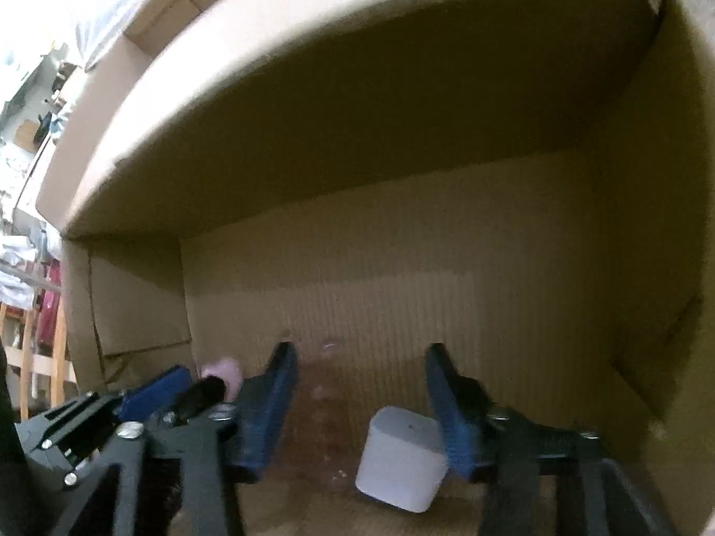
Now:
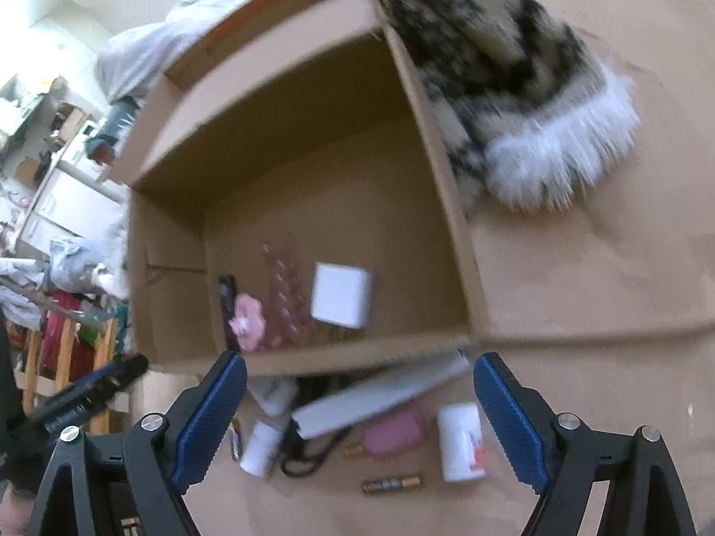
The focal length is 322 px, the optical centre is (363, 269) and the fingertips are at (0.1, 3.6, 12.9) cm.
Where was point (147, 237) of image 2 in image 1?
[96, 311]
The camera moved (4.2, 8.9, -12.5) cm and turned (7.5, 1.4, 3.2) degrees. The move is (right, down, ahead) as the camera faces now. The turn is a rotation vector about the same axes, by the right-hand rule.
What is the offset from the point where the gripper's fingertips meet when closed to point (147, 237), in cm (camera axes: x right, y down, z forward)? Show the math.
Same point in image 1: (96, 311)
Lens distortion: too large to triangulate
Estimated depth: about 26.8 cm
Right of the camera: about -21.6 cm
Down from the camera: about -3.3 cm
Offset = (right, down, depth) - fingertips = (-21.6, -3.3, 26.8) - (0.1, 3.6, 12.9) = (-21.7, -6.9, 13.9) cm
Is that point where the fingertips would close? no
